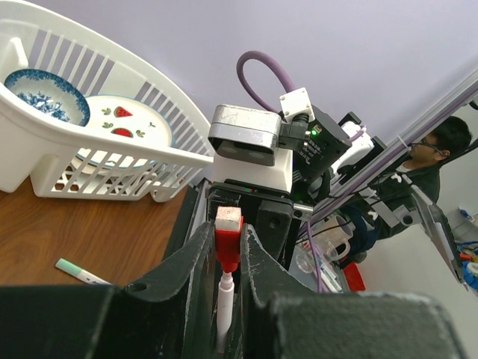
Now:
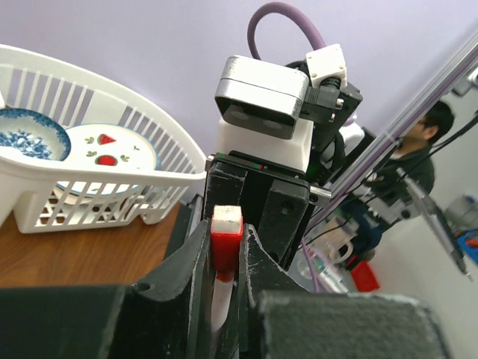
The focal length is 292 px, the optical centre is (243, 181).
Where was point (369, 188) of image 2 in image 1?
[374, 191]
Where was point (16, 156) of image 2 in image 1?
[44, 117]
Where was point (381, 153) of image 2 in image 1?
[391, 158]
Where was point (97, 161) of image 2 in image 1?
[113, 133]
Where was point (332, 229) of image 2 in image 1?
[332, 228]
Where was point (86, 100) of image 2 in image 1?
[105, 70]
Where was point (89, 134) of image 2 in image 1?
[107, 105]
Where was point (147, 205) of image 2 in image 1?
[159, 183]
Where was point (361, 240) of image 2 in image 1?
[355, 241]
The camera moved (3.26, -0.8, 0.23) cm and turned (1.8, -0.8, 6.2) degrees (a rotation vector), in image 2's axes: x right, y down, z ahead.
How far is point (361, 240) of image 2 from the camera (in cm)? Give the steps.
In image 1: (355, 241)
Lens distortion: small
Without the rotation = (355, 241) rotated by (-1.8, 0.8, -6.2) degrees = (367, 238)
Shift in x = 367 - 361 = 6 px, too small to triangulate
Depth ≈ 138.7 cm
